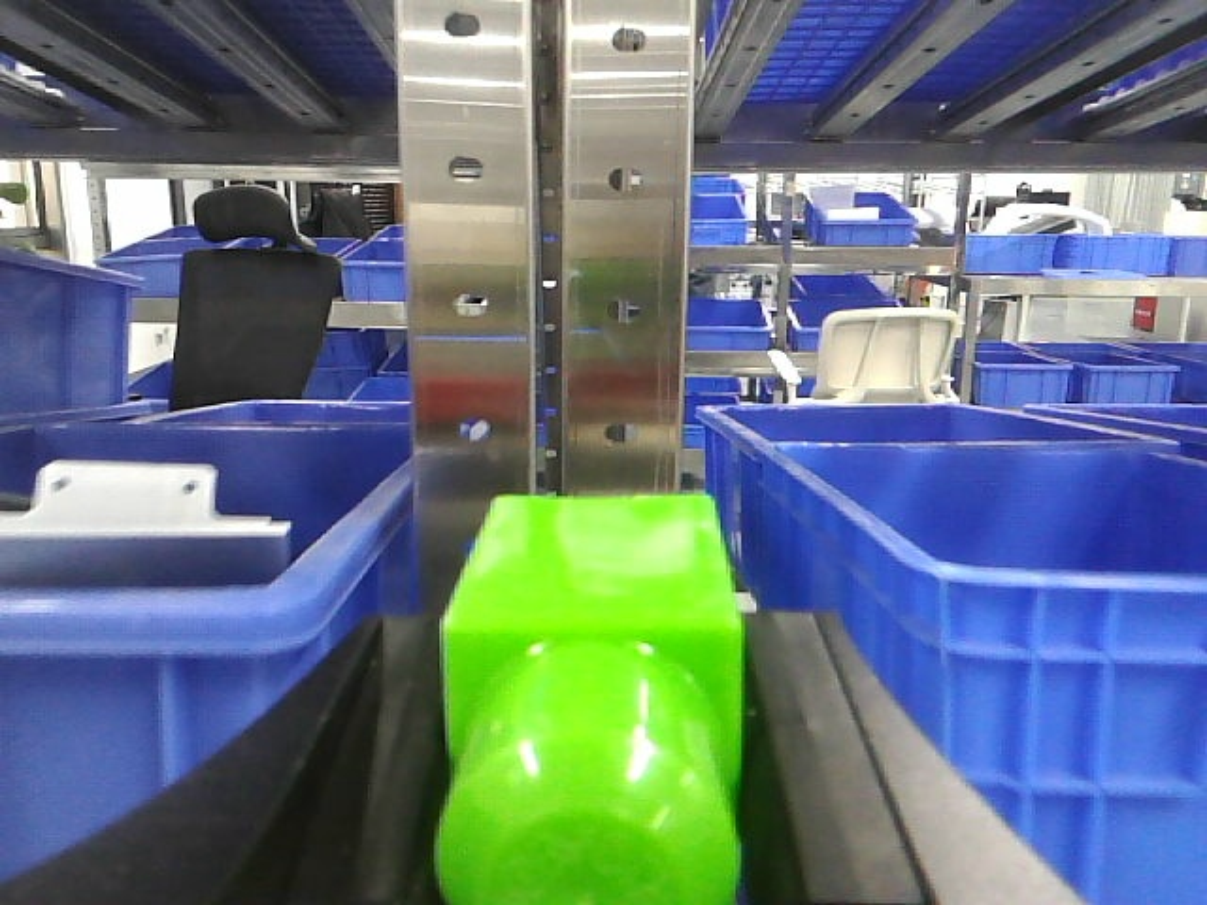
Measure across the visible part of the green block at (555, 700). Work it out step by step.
True span ≈ 3.0 cm
Edge pixels: (447, 700), (742, 700)
Span in pixels = 742 - 447 = 295 px
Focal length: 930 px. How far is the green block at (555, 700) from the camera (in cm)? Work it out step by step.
Distance from the camera = focal length × true span / span in pixels = 930 × 3.0 / 295 = 9.5 cm
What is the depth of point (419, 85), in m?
0.323
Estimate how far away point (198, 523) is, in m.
0.303
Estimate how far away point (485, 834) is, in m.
0.082
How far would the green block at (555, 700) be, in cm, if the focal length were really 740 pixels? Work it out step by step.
Distance from the camera = focal length × true span / span in pixels = 740 × 3.0 / 295 = 7.5 cm
